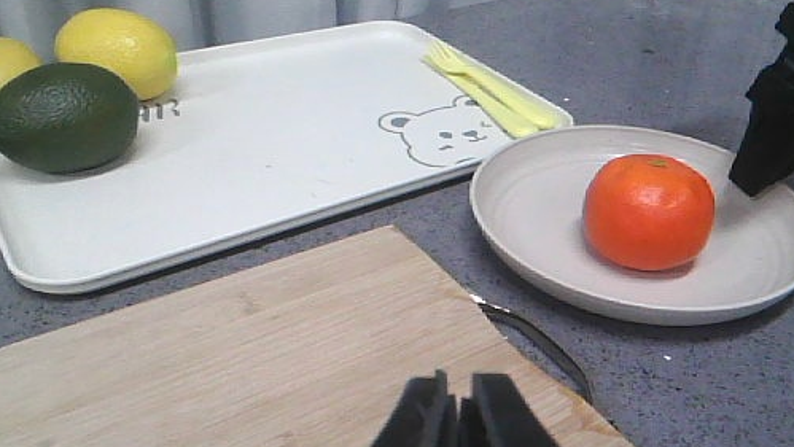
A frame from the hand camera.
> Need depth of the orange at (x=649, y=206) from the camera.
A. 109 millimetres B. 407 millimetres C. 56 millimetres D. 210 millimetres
B.
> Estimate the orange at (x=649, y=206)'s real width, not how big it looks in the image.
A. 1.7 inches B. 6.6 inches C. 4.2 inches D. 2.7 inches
D.
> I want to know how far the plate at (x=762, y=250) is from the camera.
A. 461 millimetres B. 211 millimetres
A.
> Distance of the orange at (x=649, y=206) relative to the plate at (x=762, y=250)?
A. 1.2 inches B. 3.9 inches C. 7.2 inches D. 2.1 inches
B.
